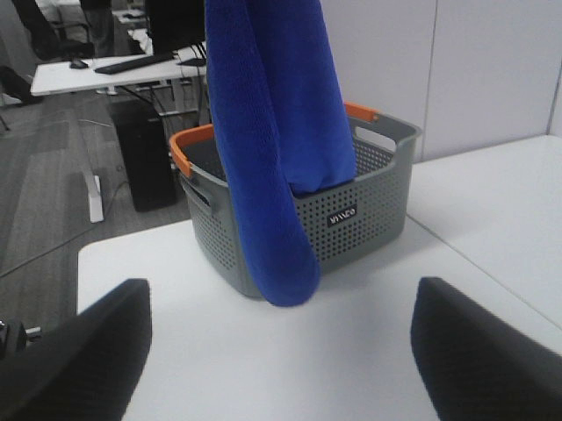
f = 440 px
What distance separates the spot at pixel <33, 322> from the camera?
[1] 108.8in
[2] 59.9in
2
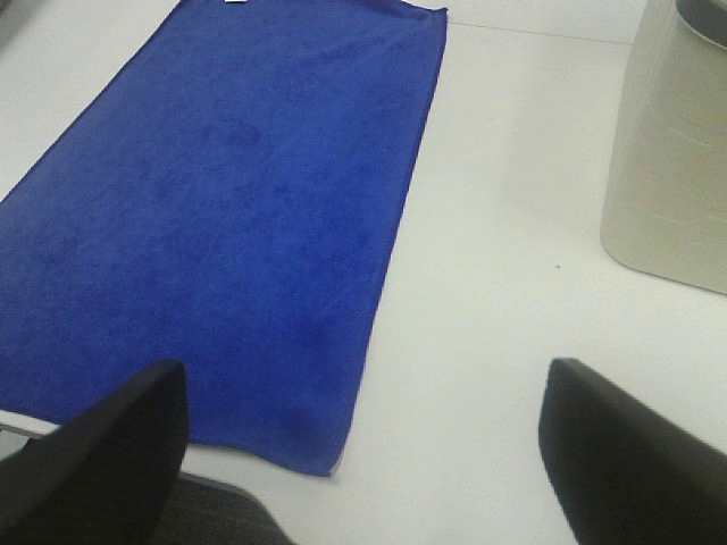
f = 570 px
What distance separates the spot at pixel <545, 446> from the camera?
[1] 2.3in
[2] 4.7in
2
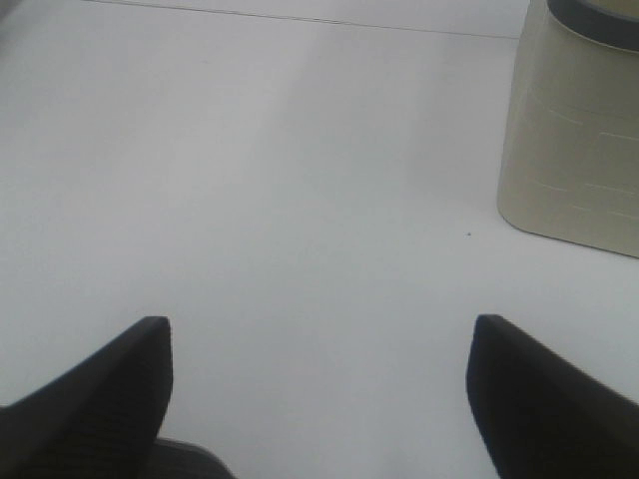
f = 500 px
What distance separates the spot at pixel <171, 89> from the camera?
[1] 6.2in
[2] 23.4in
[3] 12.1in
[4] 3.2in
2
